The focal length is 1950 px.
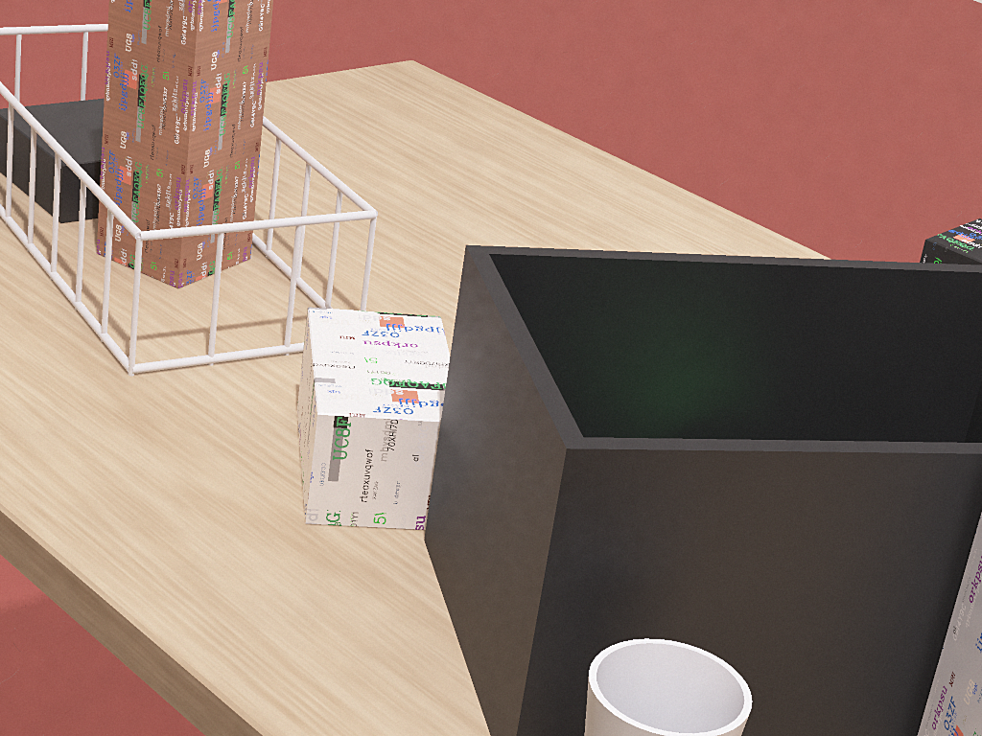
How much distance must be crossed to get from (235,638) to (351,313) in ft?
0.801

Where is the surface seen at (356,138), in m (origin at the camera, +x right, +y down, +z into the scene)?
(-0.107, -0.183, 1.555)

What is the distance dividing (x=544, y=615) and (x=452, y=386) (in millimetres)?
188

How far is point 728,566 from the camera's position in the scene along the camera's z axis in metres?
0.825

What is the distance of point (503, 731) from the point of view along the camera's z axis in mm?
863

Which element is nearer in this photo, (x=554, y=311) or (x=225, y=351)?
(x=554, y=311)

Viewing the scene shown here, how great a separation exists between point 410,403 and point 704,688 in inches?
11.01

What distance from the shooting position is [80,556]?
970mm

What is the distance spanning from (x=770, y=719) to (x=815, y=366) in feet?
0.723

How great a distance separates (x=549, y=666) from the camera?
0.830 meters

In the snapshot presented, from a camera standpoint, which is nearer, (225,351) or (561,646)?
(561,646)

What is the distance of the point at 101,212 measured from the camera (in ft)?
4.191

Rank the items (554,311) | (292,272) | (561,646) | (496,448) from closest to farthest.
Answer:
(561,646) → (496,448) → (554,311) → (292,272)

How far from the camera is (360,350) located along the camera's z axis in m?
1.067

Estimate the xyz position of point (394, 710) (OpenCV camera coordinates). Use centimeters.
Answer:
(-4.4, 15.7, 89.3)

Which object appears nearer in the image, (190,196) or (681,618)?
(681,618)

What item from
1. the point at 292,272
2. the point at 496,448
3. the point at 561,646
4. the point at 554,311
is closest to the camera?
the point at 561,646

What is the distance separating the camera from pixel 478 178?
1512 millimetres

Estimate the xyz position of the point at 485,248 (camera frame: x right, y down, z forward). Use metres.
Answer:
(-0.003, -0.058, 0.952)

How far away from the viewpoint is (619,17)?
17.252ft

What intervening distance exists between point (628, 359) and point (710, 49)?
4227 mm

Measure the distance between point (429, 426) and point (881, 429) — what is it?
244 millimetres

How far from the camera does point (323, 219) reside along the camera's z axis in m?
1.165
